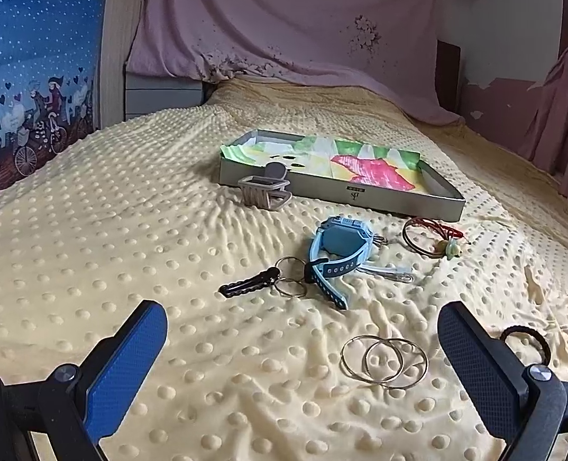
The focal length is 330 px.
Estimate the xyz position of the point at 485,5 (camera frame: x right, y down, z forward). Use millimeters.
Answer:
(1199, -1344, 1320)

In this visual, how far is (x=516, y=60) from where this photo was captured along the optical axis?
1.154 meters

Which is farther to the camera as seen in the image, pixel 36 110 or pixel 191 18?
pixel 191 18

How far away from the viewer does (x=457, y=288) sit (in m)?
0.267

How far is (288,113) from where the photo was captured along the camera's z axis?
1.027 metres

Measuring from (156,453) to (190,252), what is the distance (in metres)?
0.178

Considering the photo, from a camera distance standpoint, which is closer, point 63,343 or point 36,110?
point 63,343

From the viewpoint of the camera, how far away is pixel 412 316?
0.788 ft

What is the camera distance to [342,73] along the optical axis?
1.390 metres

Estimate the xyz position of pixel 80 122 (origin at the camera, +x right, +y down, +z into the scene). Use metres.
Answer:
(-0.773, -0.389, 1.006)

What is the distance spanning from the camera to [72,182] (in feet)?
1.154

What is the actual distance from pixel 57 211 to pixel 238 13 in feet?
5.335

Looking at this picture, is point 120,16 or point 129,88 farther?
point 129,88

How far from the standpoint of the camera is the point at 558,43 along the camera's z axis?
0.830 meters

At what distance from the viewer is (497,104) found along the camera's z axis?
1367mm

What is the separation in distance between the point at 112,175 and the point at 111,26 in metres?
1.254

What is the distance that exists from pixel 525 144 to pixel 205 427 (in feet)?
4.813

